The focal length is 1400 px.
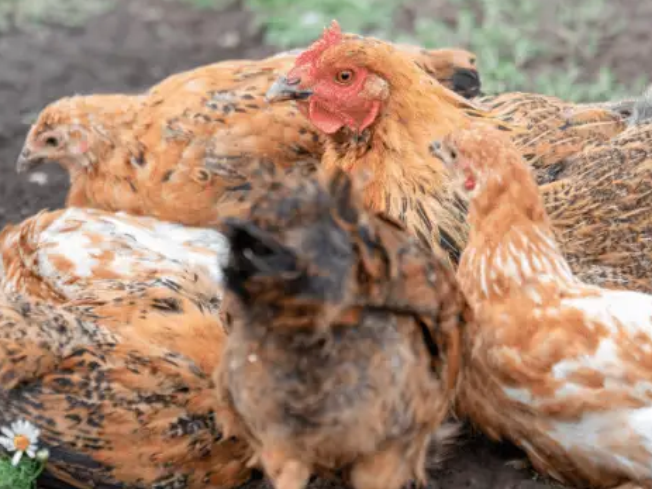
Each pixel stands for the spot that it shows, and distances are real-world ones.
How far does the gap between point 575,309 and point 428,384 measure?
0.50 m

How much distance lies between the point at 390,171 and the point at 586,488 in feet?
4.14

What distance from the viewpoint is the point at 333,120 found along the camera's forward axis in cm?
480

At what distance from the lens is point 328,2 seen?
24.1 ft

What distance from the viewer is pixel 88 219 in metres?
5.23

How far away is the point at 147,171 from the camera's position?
216 inches

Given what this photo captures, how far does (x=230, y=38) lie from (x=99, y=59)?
0.67m

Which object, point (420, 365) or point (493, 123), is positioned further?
point (493, 123)

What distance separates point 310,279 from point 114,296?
133cm

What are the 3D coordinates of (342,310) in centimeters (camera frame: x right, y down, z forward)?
(5, 17, 370)

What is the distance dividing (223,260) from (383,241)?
115 cm

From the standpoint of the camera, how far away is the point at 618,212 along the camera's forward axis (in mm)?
4598

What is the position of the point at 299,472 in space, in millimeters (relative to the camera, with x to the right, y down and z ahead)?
(-72, 631, 3919)

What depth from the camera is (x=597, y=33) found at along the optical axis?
6.93 metres

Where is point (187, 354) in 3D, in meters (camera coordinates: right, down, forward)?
(-0.43, 0.34, 4.47)

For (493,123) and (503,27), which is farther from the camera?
(503,27)

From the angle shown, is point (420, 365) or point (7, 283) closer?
point (420, 365)

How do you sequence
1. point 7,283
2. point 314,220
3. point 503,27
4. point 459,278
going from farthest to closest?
point 503,27 > point 7,283 > point 459,278 > point 314,220

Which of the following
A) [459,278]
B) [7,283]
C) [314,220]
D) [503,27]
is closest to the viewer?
[314,220]

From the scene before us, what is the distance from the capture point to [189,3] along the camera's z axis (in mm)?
7684

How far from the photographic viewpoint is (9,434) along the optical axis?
4.30m

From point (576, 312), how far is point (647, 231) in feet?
2.08

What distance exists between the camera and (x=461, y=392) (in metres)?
4.40
